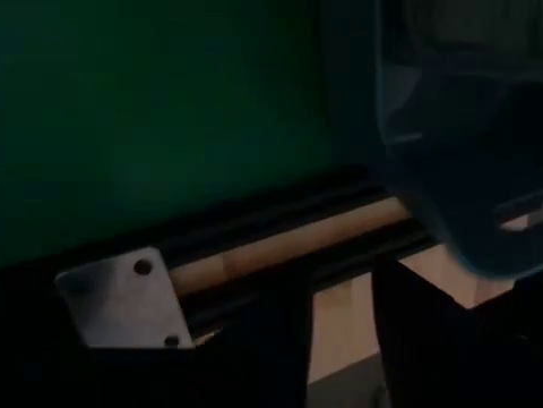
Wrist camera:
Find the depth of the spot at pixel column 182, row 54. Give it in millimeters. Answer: I'd say 188 millimeters.
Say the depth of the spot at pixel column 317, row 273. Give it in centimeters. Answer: Close to 25.8 centimeters.
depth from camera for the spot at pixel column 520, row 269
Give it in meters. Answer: The spot at pixel column 520, row 269 sits about 0.161 meters away.
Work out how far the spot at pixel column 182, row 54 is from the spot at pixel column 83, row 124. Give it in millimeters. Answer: Roughly 59 millimeters in a straight line.
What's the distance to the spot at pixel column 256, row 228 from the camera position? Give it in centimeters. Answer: 23.0 centimeters, roughly.
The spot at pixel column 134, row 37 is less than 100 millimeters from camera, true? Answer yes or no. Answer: No
